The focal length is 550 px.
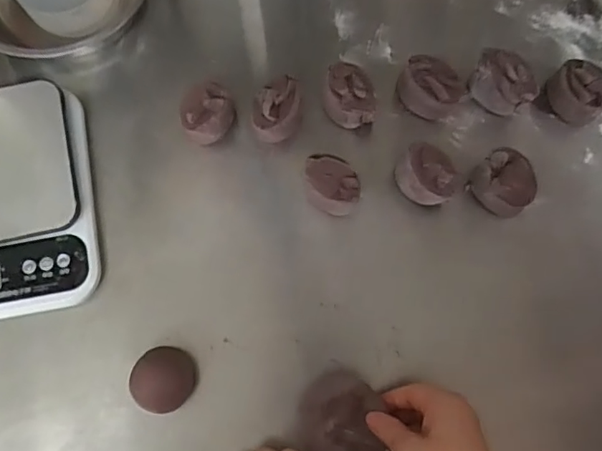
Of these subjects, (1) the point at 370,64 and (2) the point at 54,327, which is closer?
(2) the point at 54,327

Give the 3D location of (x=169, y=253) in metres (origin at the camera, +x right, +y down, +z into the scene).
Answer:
(-0.117, 0.025, 0.486)

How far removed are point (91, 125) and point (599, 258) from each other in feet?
1.560

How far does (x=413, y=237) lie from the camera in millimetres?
493

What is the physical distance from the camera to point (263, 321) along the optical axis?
1.562 feet

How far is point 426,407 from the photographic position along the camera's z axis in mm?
400

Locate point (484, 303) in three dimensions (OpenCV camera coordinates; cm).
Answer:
(16.5, 7.0, 48.8)

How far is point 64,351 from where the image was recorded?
467 millimetres

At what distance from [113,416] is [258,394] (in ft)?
0.397

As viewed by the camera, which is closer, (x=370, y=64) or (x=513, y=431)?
(x=513, y=431)

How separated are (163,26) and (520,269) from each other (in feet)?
1.366

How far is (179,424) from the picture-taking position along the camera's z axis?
0.454m

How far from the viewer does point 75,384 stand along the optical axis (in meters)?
0.462

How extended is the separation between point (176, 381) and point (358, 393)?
14.8 centimetres

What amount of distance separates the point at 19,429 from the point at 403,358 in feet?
1.082

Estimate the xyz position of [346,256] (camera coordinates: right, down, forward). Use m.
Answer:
(0.040, 0.028, 0.484)

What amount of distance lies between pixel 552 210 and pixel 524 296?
0.274 ft

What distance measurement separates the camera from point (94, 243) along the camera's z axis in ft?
1.539

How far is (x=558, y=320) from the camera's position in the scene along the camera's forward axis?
47.8cm

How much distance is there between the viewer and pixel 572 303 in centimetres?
47.7
